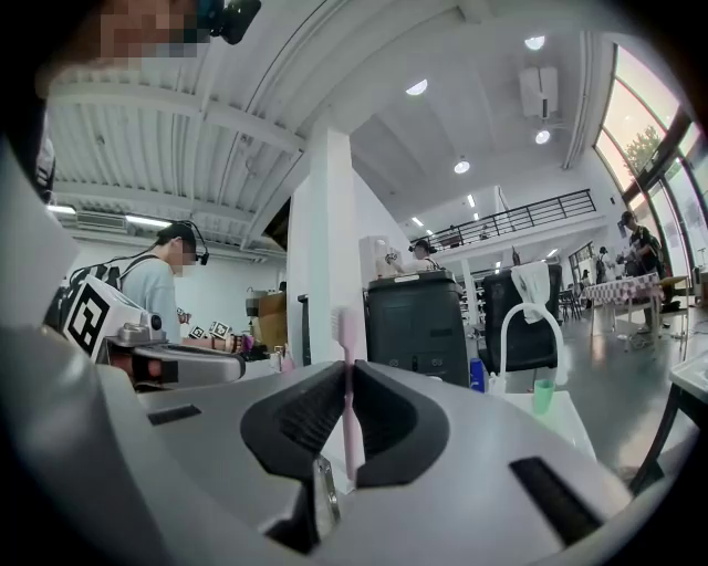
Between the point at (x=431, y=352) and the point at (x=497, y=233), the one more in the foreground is the point at (x=431, y=352).
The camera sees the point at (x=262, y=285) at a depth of thirteen feet.
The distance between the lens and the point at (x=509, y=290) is two feet.
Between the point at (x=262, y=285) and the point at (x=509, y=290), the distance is fifteen feet.
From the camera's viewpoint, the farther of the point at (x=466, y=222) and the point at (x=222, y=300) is the point at (x=466, y=222).
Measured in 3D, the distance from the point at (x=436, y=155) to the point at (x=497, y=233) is ten feet.
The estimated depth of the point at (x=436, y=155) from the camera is thirteen feet.
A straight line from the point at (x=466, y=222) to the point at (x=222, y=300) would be twenty-six feet long.
